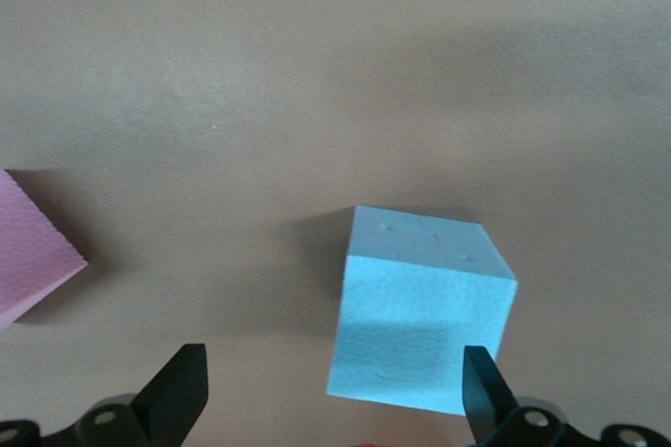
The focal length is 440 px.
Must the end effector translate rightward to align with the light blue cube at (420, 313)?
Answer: yep
